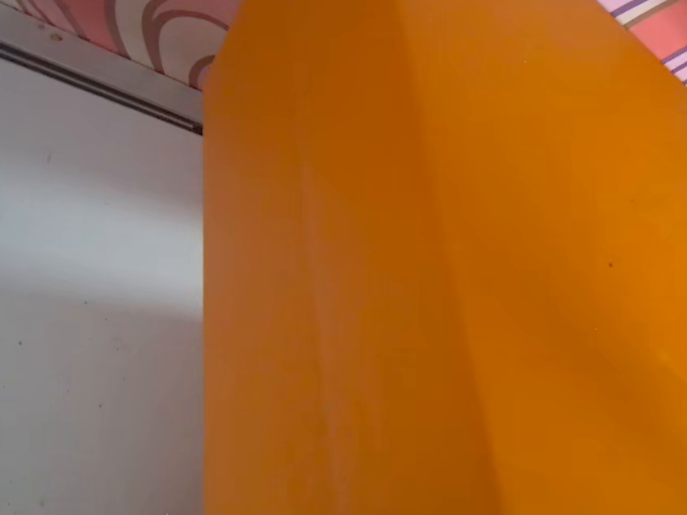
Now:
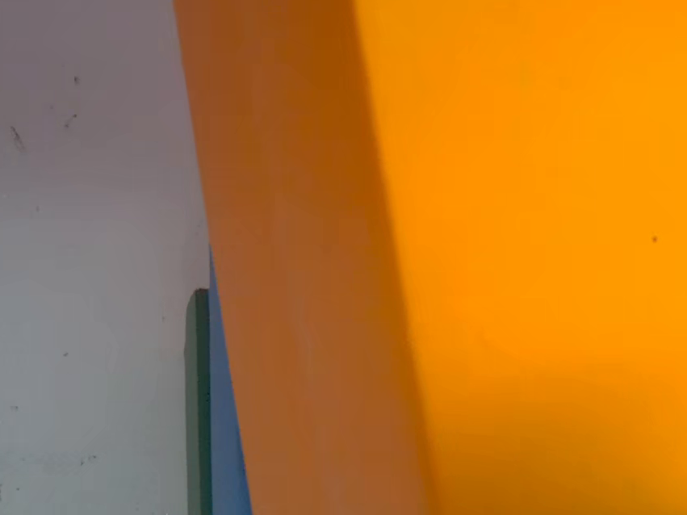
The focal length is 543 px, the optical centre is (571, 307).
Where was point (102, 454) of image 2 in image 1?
out of view
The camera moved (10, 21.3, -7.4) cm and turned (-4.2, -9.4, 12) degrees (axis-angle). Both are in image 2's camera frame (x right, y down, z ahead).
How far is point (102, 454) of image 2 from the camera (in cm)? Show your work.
Same point in image 1: out of view, so can't triangulate
Estimated depth ≈ 31.7 cm
